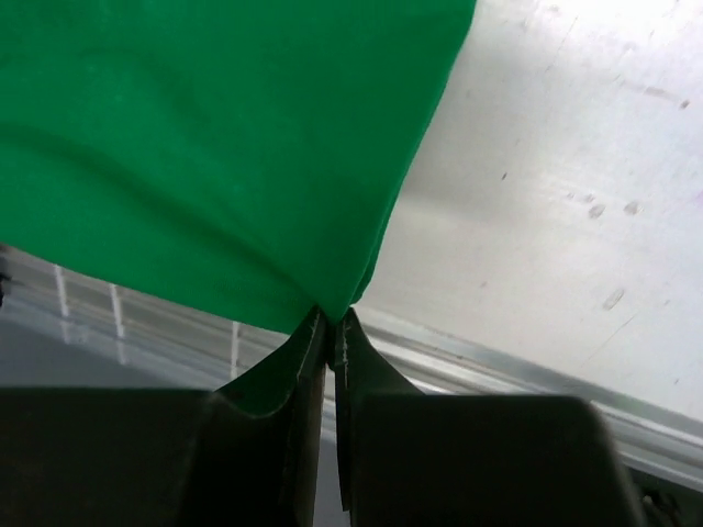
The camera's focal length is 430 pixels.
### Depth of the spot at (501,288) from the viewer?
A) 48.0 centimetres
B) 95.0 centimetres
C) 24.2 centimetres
C

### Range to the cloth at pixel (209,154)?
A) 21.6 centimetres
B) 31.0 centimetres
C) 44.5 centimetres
A

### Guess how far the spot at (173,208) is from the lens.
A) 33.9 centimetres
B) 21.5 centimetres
B

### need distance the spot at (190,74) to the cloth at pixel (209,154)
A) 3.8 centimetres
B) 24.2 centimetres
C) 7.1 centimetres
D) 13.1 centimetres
A

